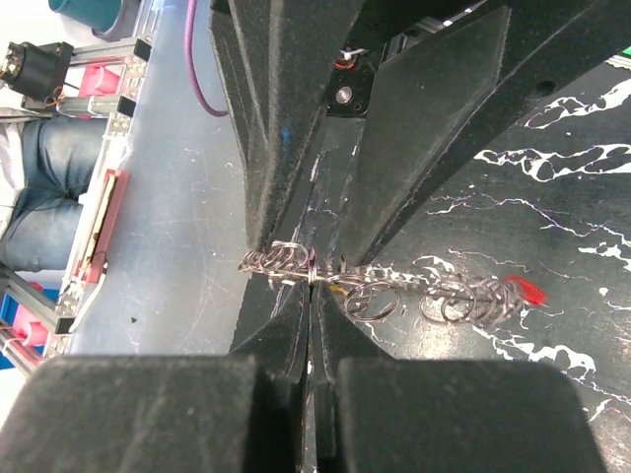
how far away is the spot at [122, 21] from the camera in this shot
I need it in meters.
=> It's 1.853 m away.
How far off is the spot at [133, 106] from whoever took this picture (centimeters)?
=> 70.7 cm.
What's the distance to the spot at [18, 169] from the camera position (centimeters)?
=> I'd say 86.0 cm.
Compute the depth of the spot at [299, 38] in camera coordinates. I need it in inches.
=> The depth is 3.0 in.
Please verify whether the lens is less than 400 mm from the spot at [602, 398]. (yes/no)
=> Yes.
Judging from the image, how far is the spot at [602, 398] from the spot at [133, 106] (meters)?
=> Close to 0.782 m.
